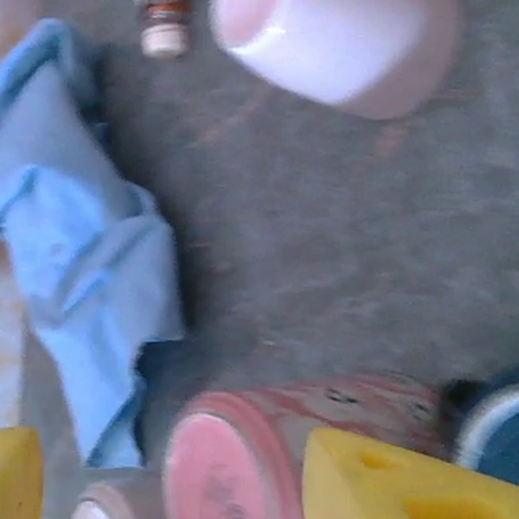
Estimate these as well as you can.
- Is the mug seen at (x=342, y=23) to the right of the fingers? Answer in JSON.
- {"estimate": true}
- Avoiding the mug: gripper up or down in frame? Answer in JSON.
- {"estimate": "down"}
